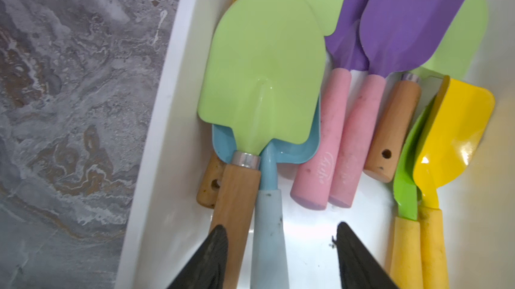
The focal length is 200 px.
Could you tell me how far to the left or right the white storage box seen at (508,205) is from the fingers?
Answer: 16.6 centimeters right
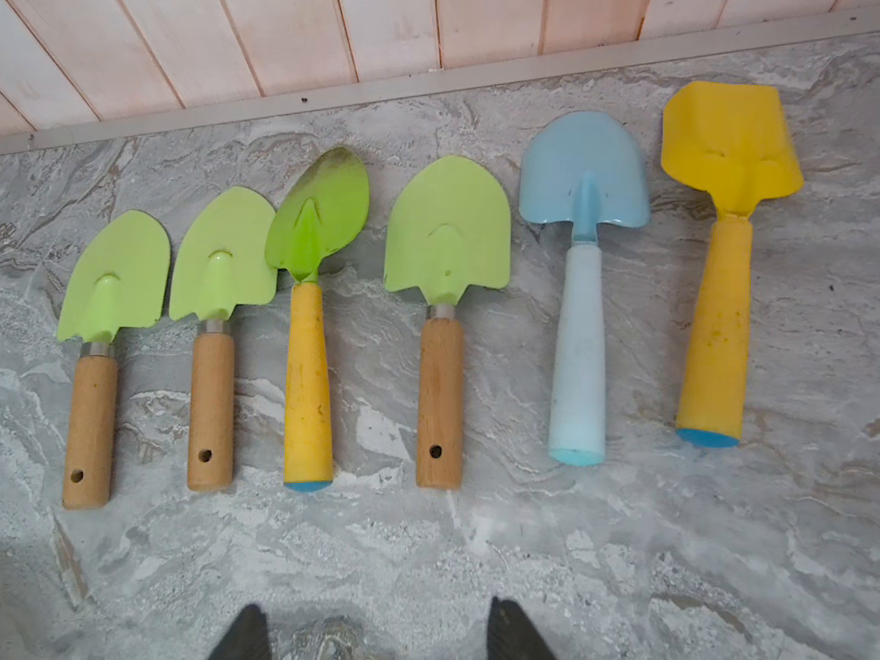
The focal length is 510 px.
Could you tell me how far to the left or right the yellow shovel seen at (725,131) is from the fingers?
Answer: 17.8 centimeters right
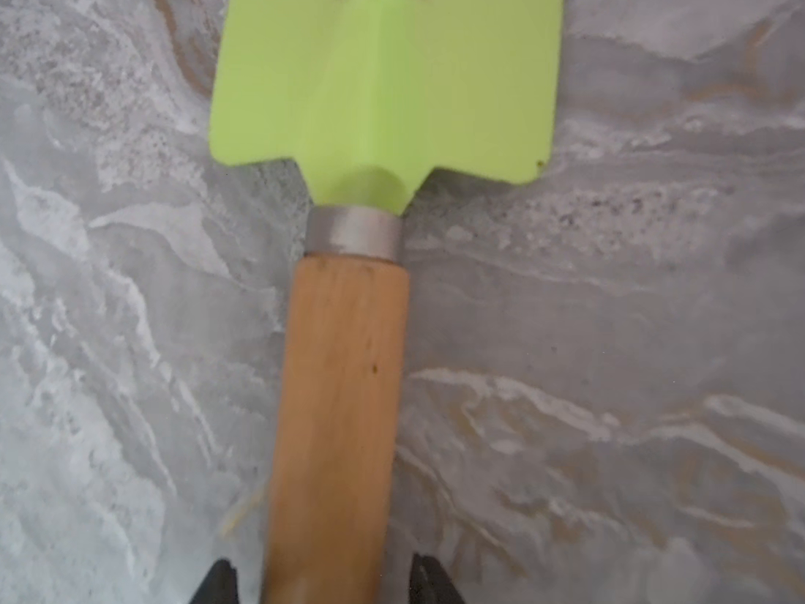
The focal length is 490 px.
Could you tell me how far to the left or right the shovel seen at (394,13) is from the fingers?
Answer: 1.1 centimeters right
